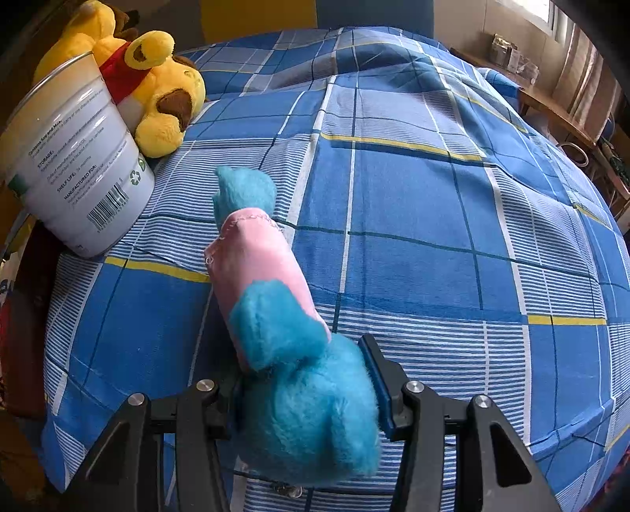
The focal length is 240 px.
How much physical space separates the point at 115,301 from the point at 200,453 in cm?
15.7

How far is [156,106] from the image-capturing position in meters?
0.16

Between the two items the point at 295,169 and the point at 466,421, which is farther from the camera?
the point at 295,169

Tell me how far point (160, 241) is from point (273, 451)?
167 mm

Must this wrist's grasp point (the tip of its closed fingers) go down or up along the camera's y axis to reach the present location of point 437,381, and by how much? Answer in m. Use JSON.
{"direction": "down", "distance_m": 0.021}

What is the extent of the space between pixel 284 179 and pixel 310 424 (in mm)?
167

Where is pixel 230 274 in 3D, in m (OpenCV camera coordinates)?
(-0.030, 0.000, 0.087)

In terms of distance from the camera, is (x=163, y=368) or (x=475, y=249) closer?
(x=163, y=368)

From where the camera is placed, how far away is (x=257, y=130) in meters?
0.22

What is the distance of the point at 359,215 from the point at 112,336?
0.20m

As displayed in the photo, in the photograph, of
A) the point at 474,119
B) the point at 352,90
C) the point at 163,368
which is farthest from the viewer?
the point at 352,90

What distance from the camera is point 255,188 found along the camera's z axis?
102 millimetres

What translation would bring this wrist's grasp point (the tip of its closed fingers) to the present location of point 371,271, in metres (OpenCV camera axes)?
(0.036, -0.039, 0.013)

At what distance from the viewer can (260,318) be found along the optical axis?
0.07m

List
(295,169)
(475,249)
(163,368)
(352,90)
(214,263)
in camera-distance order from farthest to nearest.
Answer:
(352,90) > (295,169) > (475,249) > (163,368) > (214,263)

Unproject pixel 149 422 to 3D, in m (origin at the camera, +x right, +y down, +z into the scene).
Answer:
(-0.055, 0.050, 0.058)

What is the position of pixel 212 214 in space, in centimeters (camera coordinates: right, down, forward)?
(-7.4, -4.7, 17.0)

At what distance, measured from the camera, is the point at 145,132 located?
16.5cm

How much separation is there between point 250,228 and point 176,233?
0.377 ft

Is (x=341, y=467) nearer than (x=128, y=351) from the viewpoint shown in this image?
Yes

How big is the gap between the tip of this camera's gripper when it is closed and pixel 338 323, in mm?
18

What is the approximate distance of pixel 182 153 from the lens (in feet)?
0.69

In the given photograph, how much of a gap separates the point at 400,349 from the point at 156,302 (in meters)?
0.16

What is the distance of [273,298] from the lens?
7.7 cm

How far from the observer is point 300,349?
3.06 inches

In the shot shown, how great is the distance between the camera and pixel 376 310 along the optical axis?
131mm

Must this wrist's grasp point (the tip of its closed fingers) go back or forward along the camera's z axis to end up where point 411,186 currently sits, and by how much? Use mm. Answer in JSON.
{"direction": "forward", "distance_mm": 43}
